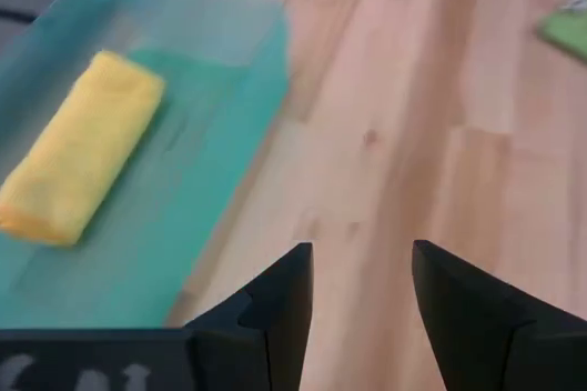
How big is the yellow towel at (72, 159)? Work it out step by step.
Actual size ≈ 14.7 cm
Endpoints: (24, 238), (133, 63)
Size in the image = √((133 - 24)² + (238 - 63)²) = 206 px
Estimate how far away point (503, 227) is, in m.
0.241
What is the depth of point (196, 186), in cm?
27.0
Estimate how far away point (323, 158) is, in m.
0.275
